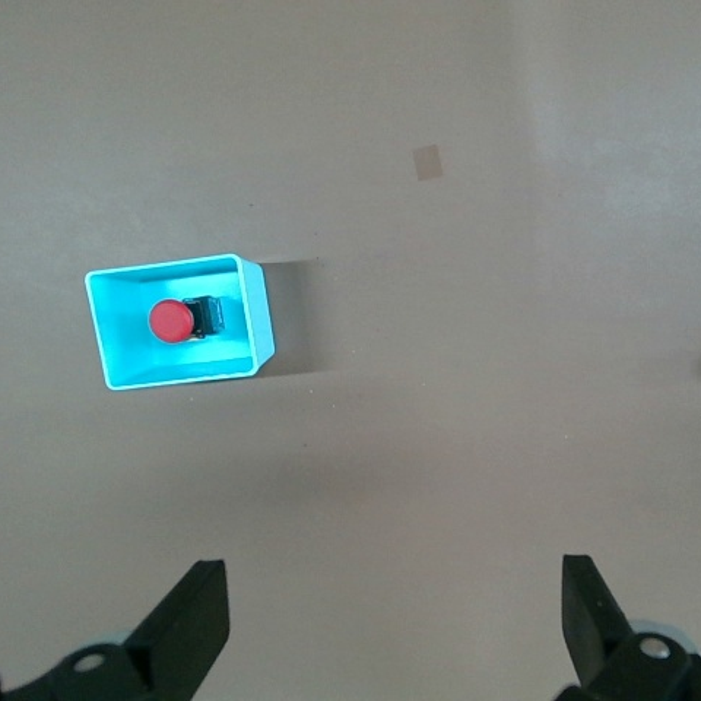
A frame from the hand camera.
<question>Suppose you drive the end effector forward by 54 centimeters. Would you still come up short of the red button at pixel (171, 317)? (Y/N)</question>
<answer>N</answer>
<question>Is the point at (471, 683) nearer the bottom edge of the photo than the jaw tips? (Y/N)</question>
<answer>Y.</answer>
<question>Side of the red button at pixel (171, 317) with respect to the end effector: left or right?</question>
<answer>Left, that's it.</answer>
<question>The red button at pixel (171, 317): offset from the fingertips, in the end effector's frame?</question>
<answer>The gripper should go 22.1 centimeters to the left, 6.7 centimeters up and 33.8 centimeters forward.</answer>
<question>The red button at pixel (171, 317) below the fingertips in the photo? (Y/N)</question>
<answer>N.</answer>
